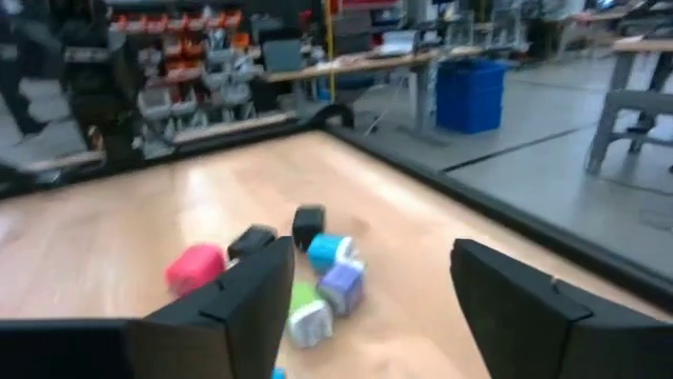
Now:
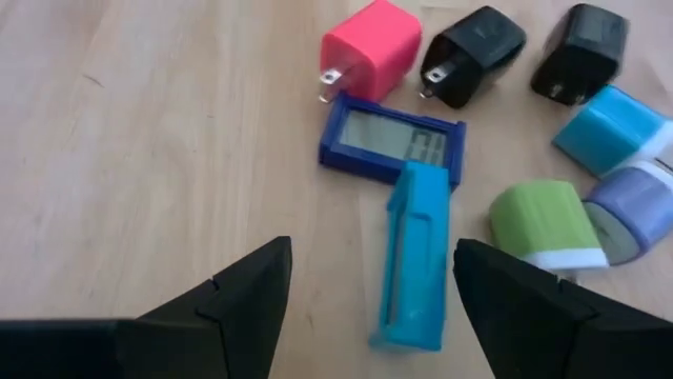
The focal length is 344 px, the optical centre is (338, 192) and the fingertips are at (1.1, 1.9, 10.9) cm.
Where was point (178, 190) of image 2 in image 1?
out of view
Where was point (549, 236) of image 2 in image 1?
[296, 302]
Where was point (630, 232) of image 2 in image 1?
[336, 289]
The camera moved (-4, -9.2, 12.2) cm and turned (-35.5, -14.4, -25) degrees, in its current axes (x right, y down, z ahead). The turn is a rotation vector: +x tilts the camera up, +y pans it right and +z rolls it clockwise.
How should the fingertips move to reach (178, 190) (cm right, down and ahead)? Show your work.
In image 1: out of view, so can't triangulate
Depth by eye ≈ 14.8 cm
Right of the camera = (x - centre x) × depth / focal length = (178 - 338) × 14.8 / 344 = -6.9 cm
Down from the camera = (y - centre y) × depth / focal length = (190 - 192) × 14.8 / 344 = -0.1 cm
From the fingertips = (right, down, depth) - fingertips = (-6.9, -0.1, 14.8) - (1.1, 1.9, 10.9) = (-8.0, -2.0, 3.9) cm
Would closing now pinch that exact spot? no
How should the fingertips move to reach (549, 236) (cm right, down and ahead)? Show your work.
In image 1: (296, 302)
Lens distortion: small
Without the rotation = (296, 302) rotated by (35.5, 14.4, 25) degrees = (388, 79)
Parallax in x = 388 - 549 = -161 px
Pixels from centre = 388 - 338 = 50 px
Depth = (focal length × move right - pixels from centre × move ahead) / parallax = (344 × (-4) - 50 × 12.2) / (-161) = (-1376 - 610) / (-161) = -1986 / (-161) = 12.3 cm
Right of the camera = (x - centre x) × depth / focal length = (549 - 338) × 12.3 / 344 = 7.5 cm
Down from the camera = (y - centre y) × depth / focal length = (236 - 192) × 12.3 / 344 = 1.6 cm
From the fingertips = (right, down, depth) - fingertips = (7.5, 1.6, 12.3) - (1.1, 1.9, 10.9) = (6.4, -0.3, 1.4) cm
Would closing now pinch that exact spot? no
